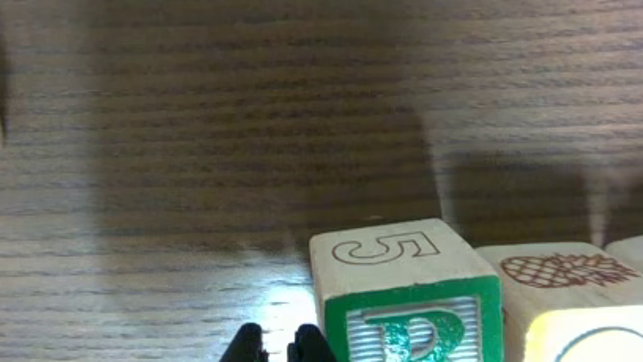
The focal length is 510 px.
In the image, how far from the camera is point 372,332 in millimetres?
90

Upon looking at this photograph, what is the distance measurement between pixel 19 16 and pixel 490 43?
0.317 ft

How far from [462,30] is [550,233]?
50mm

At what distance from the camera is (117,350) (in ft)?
0.382

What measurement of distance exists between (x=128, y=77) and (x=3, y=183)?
36 mm

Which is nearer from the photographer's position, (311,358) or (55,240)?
(311,358)

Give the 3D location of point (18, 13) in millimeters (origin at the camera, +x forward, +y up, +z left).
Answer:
(98, 34, 62)

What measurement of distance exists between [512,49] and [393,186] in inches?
1.48

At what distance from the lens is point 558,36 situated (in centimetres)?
11.0

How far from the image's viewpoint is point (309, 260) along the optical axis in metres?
0.116

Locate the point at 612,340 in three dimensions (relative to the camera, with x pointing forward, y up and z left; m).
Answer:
(0.092, -0.027, -0.049)

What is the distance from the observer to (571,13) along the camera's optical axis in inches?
4.30

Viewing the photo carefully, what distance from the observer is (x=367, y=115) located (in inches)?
4.32

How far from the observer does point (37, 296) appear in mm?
112

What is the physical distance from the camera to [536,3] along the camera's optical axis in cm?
10.8

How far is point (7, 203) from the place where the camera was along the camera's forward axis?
0.106 m

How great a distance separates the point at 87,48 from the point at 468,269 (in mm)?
86

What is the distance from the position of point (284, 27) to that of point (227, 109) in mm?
20

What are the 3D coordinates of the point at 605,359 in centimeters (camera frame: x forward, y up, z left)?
(9.3, -3.1, -4.8)

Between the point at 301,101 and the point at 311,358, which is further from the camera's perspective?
the point at 301,101

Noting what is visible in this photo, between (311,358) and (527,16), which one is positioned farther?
(527,16)
